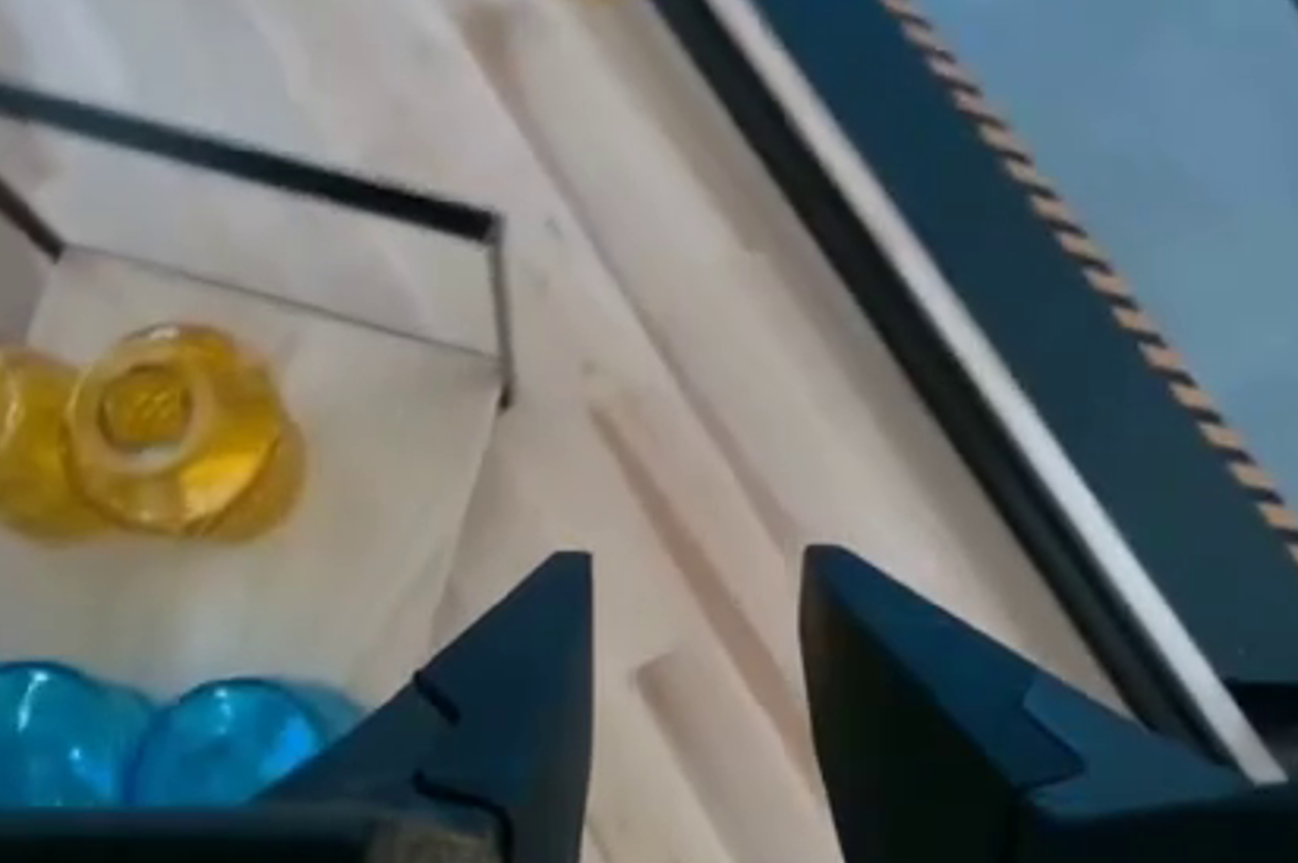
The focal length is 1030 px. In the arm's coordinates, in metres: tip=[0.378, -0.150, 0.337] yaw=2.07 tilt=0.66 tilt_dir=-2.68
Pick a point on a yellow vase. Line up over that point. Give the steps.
Yellow vase: at (181, 429)
Where the gripper would land: (607, 691)
Gap right in the image ≈ -0.138 m
Gap up in the image ≈ 0.075 m
Image right, in the arm's axes = (cos(yaw), sin(yaw)) = (cos(2.07), sin(2.07)) = (-0.479, 0.878)
Image up, in the arm's axes = (-sin(yaw), cos(yaw)) = (-0.878, -0.479)
Move = gap right * image right + gap up * image up = -0.138 * (-0.479, 0.878) + 0.075 * (-0.878, -0.479) = (0.000, -0.157) m
Target = tip + move = (0.378, -0.150) + (0.000, -0.157) = (0.378, -0.307) m
Distance to move = sqrt(0.000^2 + (-0.157)^2) = 0.157 m
Lined up before moving (within 0.02 m)? 0.157 >= 0.02, so no
